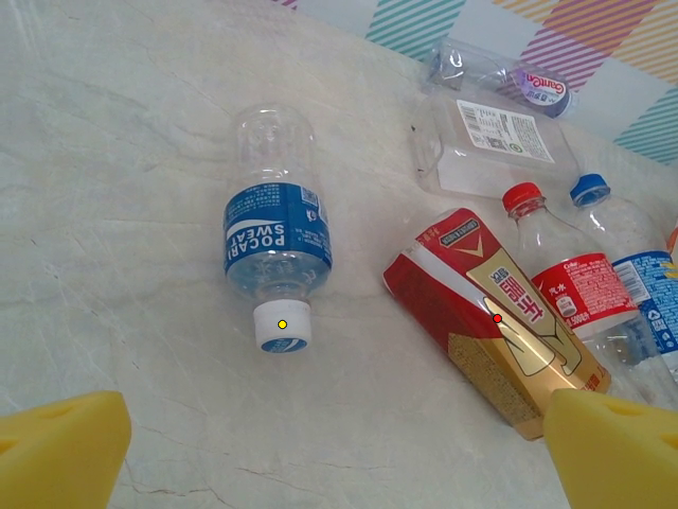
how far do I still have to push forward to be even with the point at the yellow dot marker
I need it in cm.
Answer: Around 11.0 cm
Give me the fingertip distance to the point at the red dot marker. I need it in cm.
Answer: Around 17.3 cm
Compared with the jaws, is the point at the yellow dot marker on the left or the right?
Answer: Left
